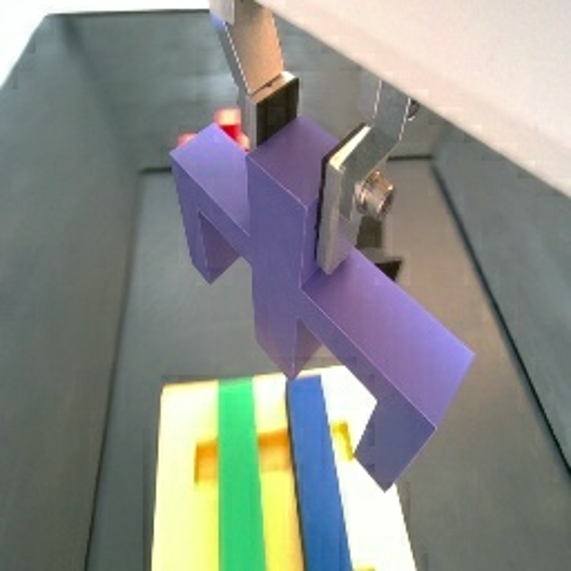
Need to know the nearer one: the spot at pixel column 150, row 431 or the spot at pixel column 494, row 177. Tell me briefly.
That's the spot at pixel column 150, row 431.

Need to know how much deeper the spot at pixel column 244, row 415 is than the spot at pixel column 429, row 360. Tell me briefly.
0.198 meters behind.

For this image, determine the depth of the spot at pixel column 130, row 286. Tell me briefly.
Close to 0.506 meters.

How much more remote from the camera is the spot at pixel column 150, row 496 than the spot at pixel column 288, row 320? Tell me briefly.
Roughly 0.197 meters farther from the camera.

